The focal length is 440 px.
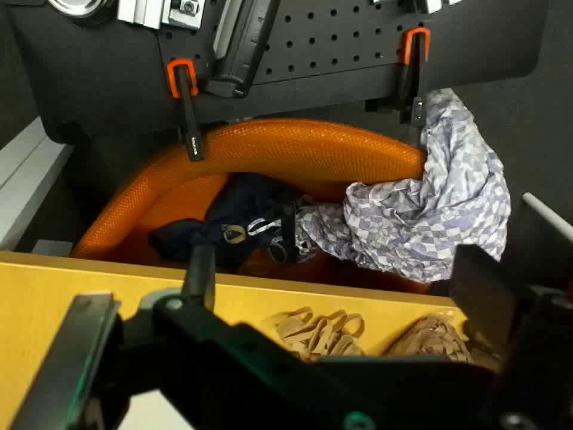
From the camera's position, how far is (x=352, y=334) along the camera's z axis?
690mm

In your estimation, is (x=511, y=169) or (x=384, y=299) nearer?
(x=384, y=299)

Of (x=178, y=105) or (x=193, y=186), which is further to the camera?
(x=193, y=186)

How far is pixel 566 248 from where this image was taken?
179.2 cm

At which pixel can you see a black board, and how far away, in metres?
(341, 68), 0.523 metres

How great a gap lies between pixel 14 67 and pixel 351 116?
0.944 m

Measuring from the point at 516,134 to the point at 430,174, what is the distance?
1.228 meters

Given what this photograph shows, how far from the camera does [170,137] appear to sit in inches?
51.31

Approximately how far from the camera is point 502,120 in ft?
5.040

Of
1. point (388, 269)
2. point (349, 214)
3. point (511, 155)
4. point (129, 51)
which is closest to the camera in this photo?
point (129, 51)

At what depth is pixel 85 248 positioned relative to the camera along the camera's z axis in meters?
0.662

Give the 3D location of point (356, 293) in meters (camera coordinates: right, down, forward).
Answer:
(0.107, 0.122, 0.689)

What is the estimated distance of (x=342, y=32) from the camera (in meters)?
0.504

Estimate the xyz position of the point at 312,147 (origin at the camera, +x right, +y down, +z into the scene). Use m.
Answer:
(0.033, -0.086, 0.565)

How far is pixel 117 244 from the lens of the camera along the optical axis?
2.244ft

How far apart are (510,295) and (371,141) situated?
17.61 inches

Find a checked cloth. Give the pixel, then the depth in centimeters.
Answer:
(431, 221), 55.9 centimeters

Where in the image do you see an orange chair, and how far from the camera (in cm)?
[318,140], 55.7 cm

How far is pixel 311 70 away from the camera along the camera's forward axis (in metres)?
0.515

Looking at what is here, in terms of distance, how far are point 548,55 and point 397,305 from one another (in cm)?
122.3
